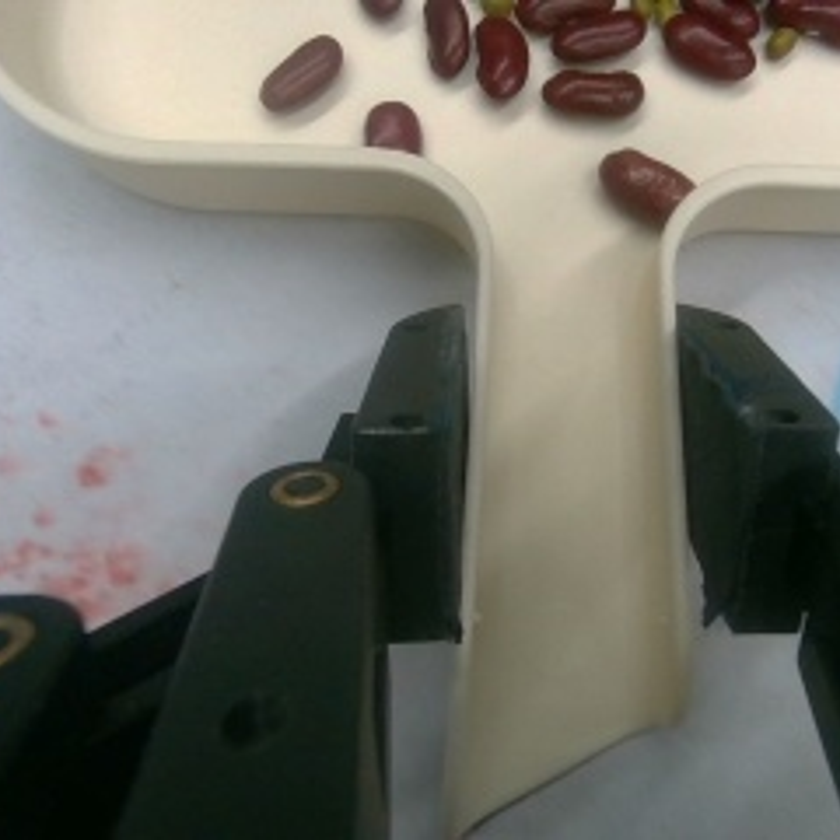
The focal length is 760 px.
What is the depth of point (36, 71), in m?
0.108
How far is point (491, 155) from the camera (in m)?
0.113
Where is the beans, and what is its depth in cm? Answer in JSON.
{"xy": [596, 85], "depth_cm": 11.1}
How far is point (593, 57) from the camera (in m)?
0.117
